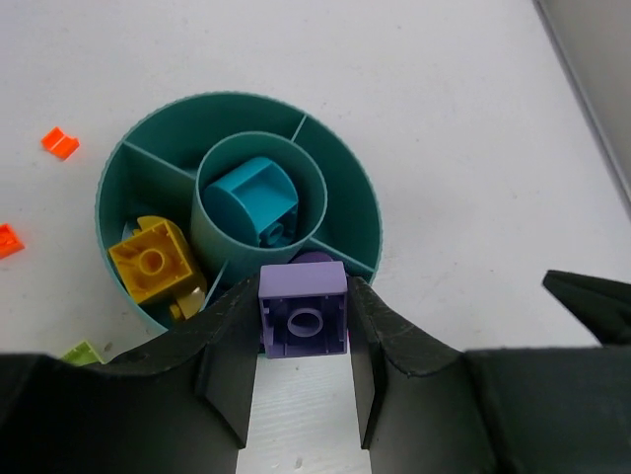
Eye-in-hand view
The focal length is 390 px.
* **the surface at (230, 390) → the yellow brick at (150, 260) length:** 12 cm
* **direct distance the teal brick at (251, 197)–the surface at (548, 57):** 55 cm
* **farther target (the teal brick at (251, 197), the surface at (341, 70)):** the surface at (341, 70)
* **depth of the surface at (548, 57):** 53 cm
* **distance camera to the yellow brick at (150, 260):** 19 cm
* **range to the surface at (511, 135):** 44 cm
